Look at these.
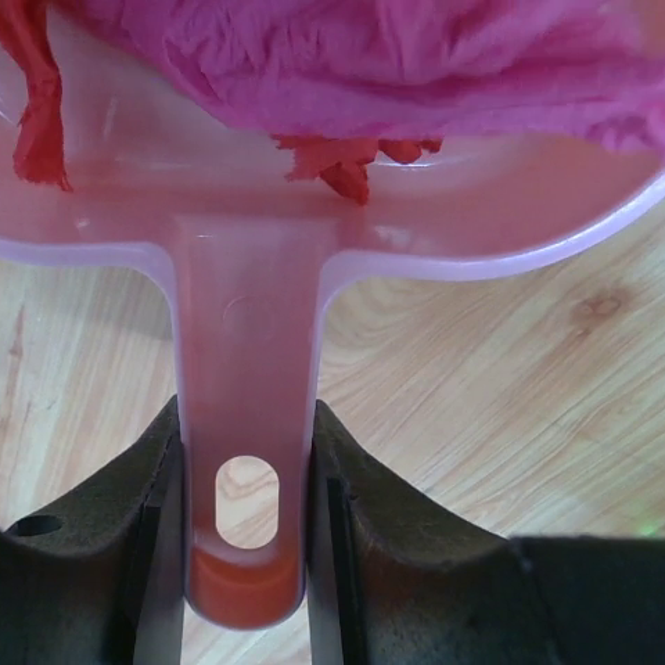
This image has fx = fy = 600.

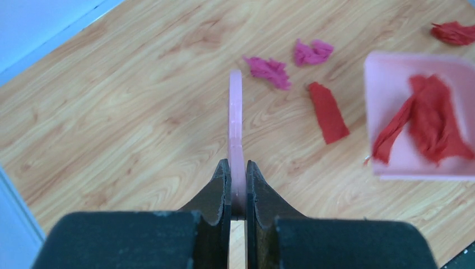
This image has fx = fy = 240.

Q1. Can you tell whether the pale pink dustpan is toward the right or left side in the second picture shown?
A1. Right.

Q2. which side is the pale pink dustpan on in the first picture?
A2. Left.

